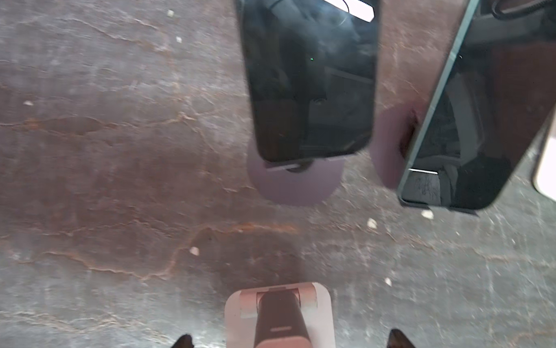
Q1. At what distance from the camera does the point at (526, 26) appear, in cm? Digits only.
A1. 13.4

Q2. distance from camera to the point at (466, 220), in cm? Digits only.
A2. 22.1

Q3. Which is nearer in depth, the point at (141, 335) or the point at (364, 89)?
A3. point at (364, 89)

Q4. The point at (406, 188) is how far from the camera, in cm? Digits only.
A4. 18.4

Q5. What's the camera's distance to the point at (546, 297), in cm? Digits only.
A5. 20.4

